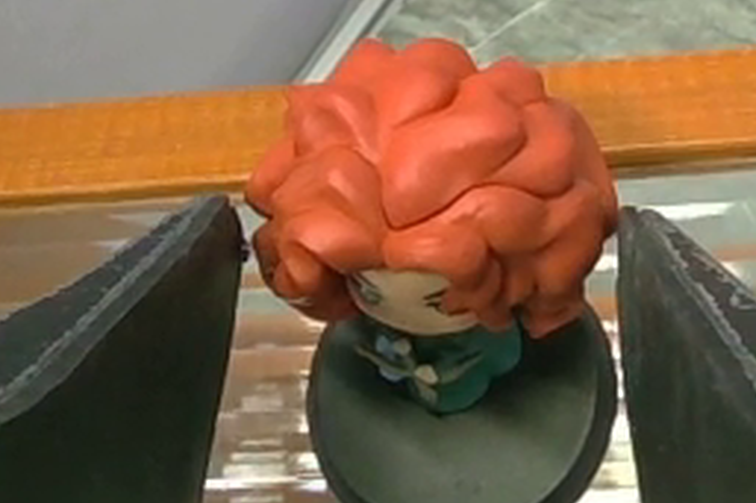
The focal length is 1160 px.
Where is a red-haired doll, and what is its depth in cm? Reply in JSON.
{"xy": [439, 204], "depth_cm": 13.1}
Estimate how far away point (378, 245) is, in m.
0.13
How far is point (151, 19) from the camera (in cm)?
45.6
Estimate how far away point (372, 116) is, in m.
0.14
